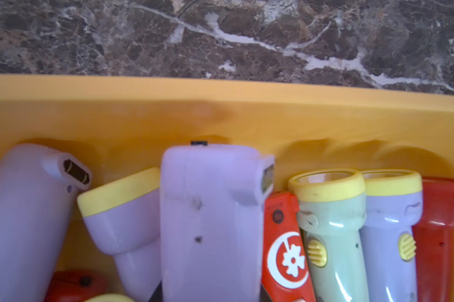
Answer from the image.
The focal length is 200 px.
- Tell me how to nudge the arm so it's aiming right at the lilac flashlight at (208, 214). Answer in millimeters. Use a full sentence.
- The alignment correction needed for the lilac flashlight in the gripper's frame is 1 millimeter left and 48 millimeters up.
